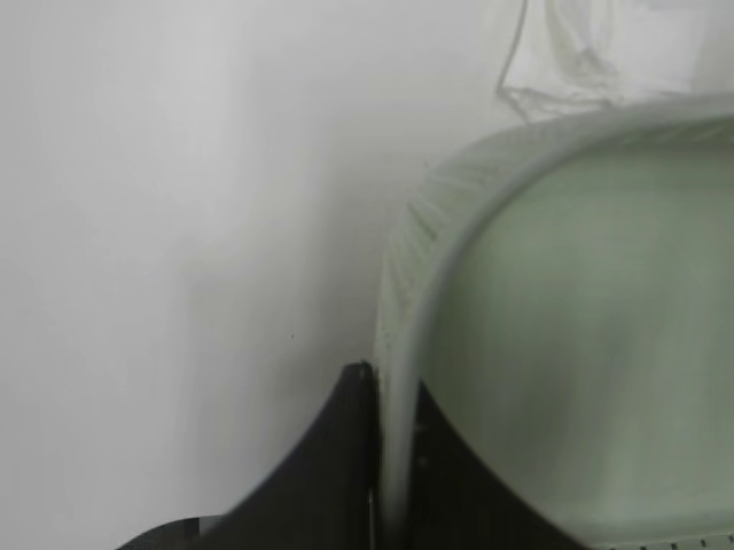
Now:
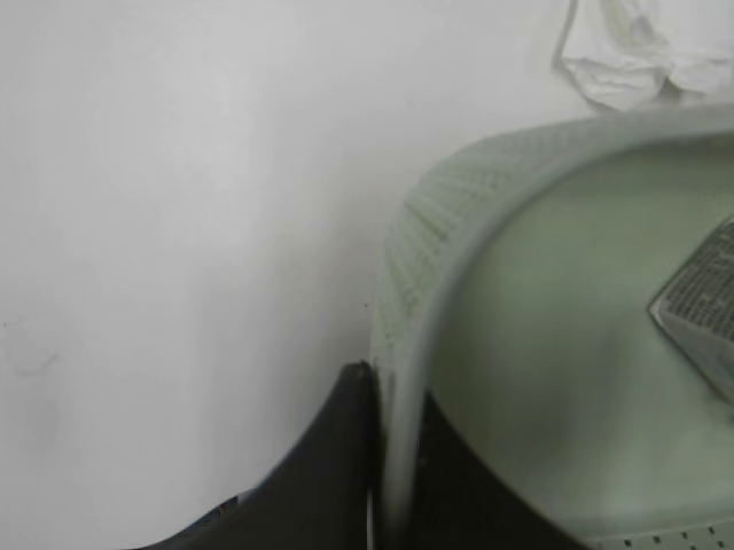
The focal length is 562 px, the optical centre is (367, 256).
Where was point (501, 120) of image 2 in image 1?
[441, 149]
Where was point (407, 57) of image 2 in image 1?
[341, 80]
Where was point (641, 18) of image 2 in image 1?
[587, 50]
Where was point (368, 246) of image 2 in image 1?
[298, 277]
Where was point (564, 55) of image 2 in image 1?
[506, 84]
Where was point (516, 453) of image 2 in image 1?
hidden
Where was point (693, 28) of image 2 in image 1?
[646, 57]
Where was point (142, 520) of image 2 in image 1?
out of view
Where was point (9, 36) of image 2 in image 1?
out of view
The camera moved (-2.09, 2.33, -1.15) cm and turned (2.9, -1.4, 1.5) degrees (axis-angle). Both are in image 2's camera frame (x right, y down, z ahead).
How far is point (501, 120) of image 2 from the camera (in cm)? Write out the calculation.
Match in image 1: (441, 149)
Lens distortion: small
Corrected for the turn = (441, 149) rotated by (-2.9, 1.4, -1.5) degrees = (452, 176)
Disparity in y = 176 - 120 = 56 px
Pixels from centre = 176 - 256 = -80 px
Depth = (focal length * move down - pixels from centre * move ahead) / disparity = (562 * 2.33 - (-80) * (-1.15)) / 56 = (1309.46 - 92) / 56 = 1217.46 / 56 = 21.7 cm
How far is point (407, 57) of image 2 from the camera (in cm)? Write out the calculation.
Match in image 1: (341, 80)
Lens distortion: small
Corrected for the turn = (341, 80) rotated by (-2.9, 1.4, -1.5) degrees = (351, 111)
Disparity in x = 351 - 407 = -56 px
Pixels from centre = 351 - 367 = -16 px
Depth = (focal length * move right - pixels from centre * move ahead) / disparity = (562 * (-2.09) - (-16) * (-1.15)) / (-56) = (-1174.58 - 18.4) / (-56) = -1192.98 / (-56) = 21.3 cm
